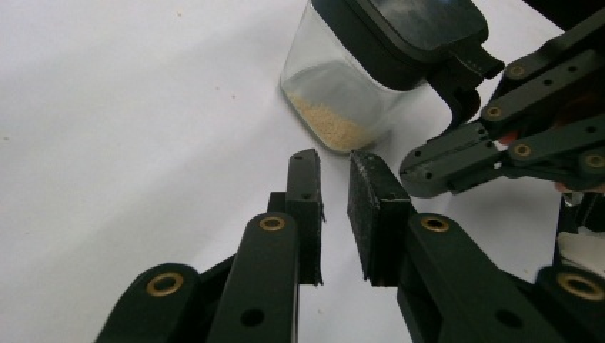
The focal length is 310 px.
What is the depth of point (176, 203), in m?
0.156
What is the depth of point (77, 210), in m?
0.141
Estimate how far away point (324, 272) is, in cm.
16.5
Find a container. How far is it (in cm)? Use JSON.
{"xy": [374, 46], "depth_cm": 13.3}
